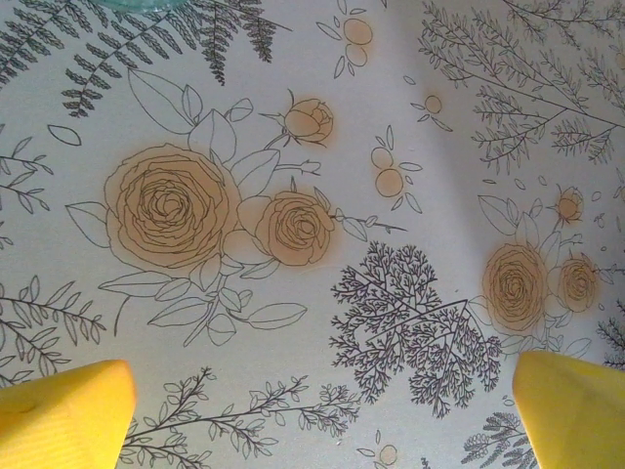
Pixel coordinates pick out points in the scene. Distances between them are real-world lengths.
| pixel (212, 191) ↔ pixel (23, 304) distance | 6.1 cm. |
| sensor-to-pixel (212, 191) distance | 12.4 cm. |
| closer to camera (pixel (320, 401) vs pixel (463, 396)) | Pixel (320, 401). |
